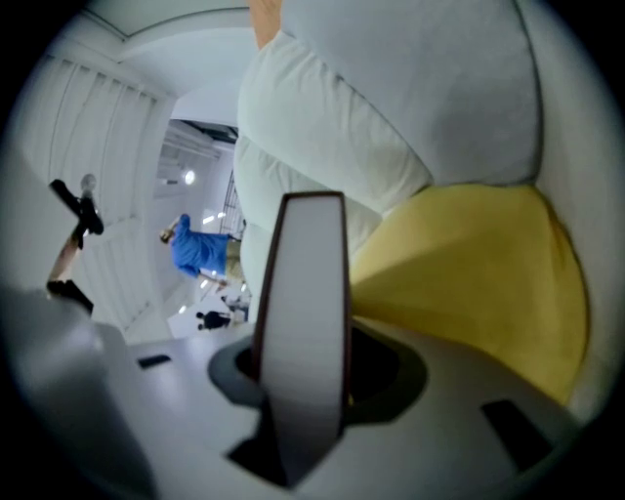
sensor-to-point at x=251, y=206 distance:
32 cm
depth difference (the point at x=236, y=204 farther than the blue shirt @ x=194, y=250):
544 cm
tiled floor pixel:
Not in the image
